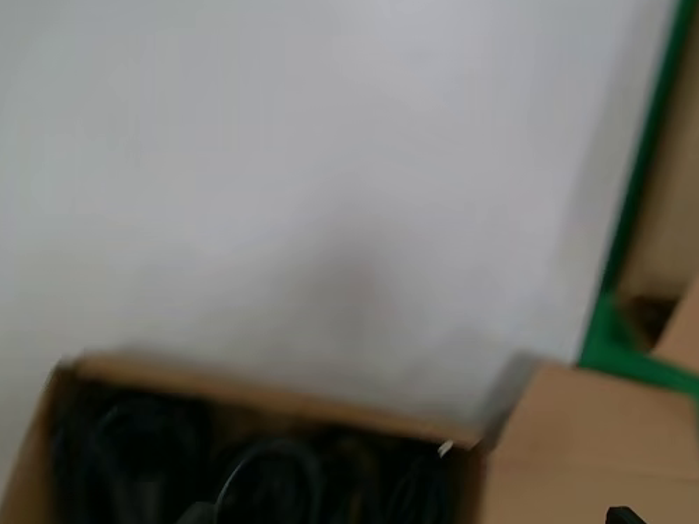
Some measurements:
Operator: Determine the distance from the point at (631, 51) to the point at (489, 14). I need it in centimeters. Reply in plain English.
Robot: roughly 9.6cm
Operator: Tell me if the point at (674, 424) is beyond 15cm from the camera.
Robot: yep
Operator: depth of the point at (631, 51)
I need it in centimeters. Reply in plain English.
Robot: Somewhere near 33.5cm.
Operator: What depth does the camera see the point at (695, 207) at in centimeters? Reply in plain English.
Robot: I'd estimate 32.6cm.
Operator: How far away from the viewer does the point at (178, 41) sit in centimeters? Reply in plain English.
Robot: Its depth is about 28.5cm.
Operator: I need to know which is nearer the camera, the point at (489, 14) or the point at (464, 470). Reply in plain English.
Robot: It looks like the point at (464, 470) is nearer.
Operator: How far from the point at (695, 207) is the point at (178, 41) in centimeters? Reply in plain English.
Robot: 31.2cm
